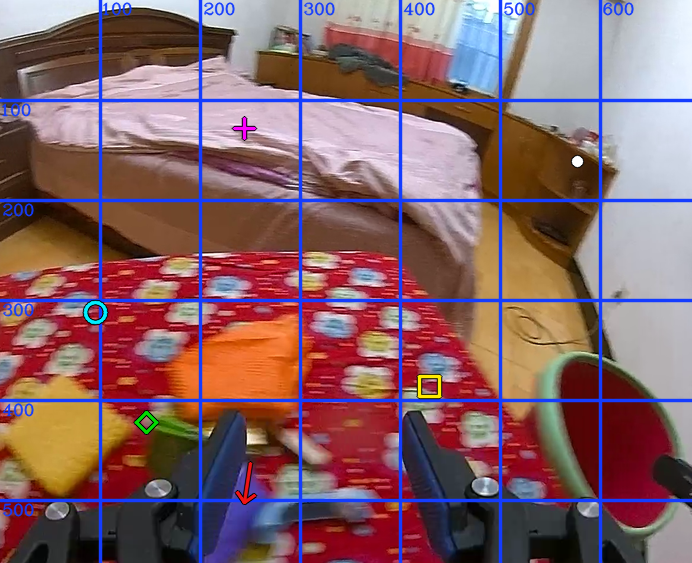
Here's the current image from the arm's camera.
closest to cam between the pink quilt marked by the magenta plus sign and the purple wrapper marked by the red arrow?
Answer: I'd say the purple wrapper.
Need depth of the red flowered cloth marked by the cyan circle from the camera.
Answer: It's roughly 286mm from the lens.
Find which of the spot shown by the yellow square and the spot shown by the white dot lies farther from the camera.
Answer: That would be the spot shown by the white dot.
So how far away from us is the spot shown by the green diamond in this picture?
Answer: I'd estimate 216mm.
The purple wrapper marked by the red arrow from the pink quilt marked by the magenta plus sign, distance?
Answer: Around 1080mm.
